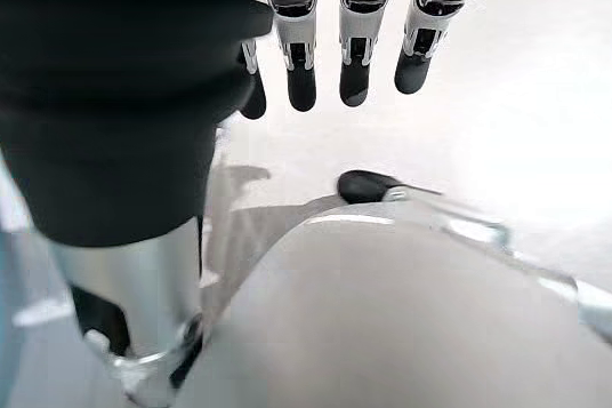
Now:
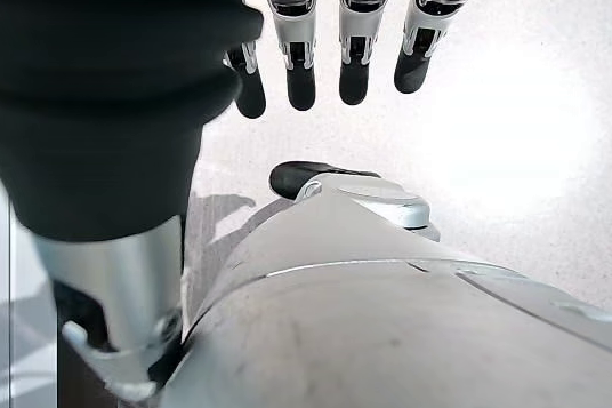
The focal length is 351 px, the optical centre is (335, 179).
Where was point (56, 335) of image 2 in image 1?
hidden
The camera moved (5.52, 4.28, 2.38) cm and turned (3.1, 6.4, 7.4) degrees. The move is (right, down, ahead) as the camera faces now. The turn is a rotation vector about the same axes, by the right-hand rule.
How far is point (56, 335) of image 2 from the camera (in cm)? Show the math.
Match in image 1: hidden, so can't triangulate
Depth ≈ 51.8 cm
